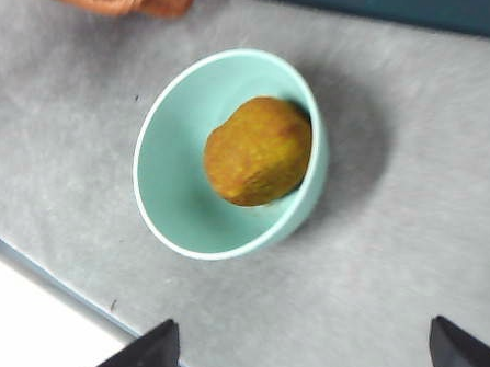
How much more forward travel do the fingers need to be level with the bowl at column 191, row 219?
17.6 cm
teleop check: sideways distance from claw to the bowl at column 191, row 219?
Left 6.9 cm
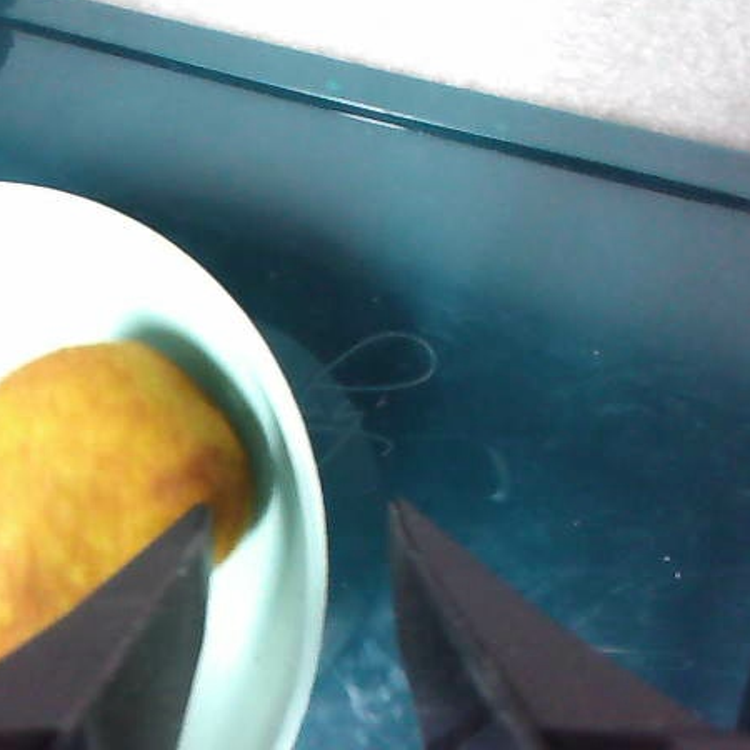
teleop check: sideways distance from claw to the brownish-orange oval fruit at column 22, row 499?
Left 4.3 cm
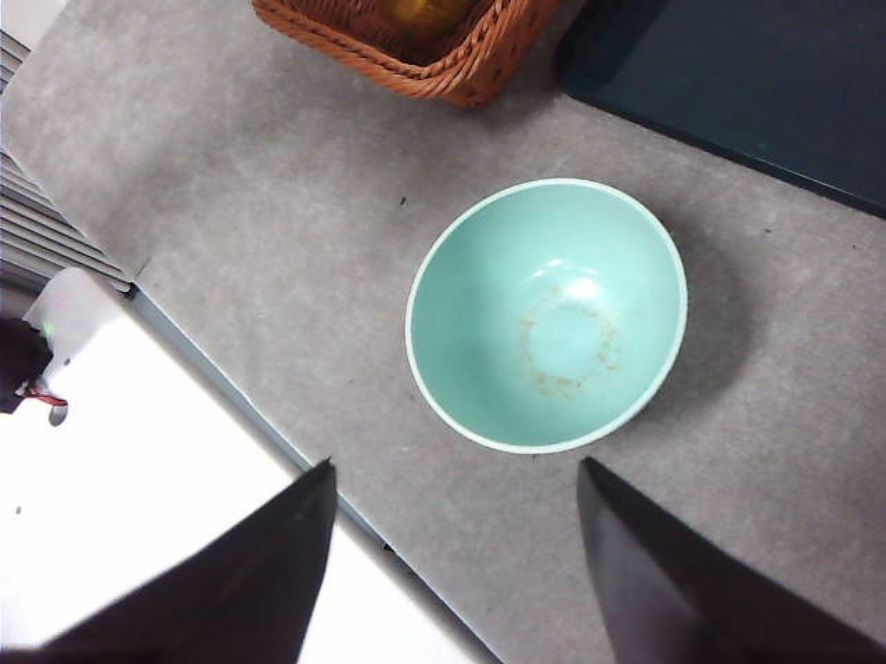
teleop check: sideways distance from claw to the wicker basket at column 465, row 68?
Right 0.5 cm
